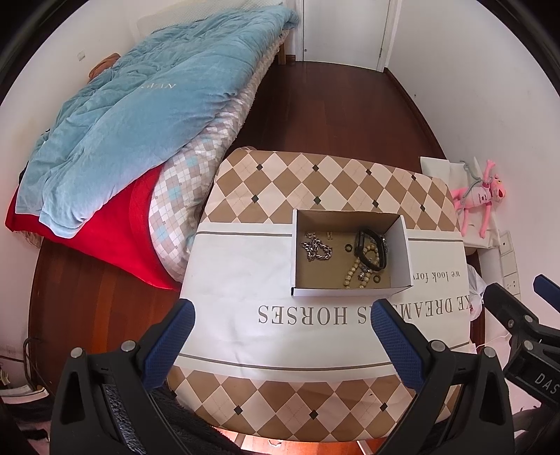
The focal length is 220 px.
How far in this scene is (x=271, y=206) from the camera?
41.1 cm

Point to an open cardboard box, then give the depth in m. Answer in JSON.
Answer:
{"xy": [403, 252], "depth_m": 0.303}

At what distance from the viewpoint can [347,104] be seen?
129.6 cm

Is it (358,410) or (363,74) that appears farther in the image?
(363,74)

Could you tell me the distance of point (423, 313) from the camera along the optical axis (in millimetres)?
314

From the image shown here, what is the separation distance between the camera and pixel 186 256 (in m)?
0.42

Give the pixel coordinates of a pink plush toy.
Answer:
(480, 196)

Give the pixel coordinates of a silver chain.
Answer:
(317, 249)

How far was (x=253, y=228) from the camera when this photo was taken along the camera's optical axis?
394 millimetres

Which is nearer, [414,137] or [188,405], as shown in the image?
[188,405]

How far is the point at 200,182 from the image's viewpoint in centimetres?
46.0

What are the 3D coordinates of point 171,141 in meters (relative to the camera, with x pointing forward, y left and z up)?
(0.392, 0.242, 0.210)

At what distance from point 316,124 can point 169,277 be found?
118.0 cm

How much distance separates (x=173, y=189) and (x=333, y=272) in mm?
359

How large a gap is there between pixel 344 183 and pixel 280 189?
0.14 meters

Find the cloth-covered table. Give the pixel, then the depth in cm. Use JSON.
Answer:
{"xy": [245, 273], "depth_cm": 35.9}

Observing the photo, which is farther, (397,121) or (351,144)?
(397,121)

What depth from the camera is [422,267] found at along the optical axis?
35.0 cm

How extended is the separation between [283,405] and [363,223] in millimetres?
332

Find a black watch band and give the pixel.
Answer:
[368, 250]

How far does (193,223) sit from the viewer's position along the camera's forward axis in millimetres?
432

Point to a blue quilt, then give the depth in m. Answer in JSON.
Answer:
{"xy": [140, 105], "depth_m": 0.329}

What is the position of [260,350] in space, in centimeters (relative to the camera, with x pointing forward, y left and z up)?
(30.6, 3.4, -17.8)
